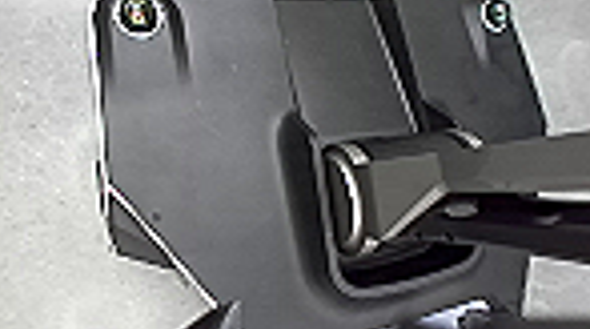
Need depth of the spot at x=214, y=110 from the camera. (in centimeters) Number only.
42.8
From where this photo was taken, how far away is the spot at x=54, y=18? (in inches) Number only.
25.9
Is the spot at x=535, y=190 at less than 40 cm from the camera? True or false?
True
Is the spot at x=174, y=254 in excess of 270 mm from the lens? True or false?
True
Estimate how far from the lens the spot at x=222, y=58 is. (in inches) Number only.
17.5
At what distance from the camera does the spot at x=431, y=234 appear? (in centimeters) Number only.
32.9
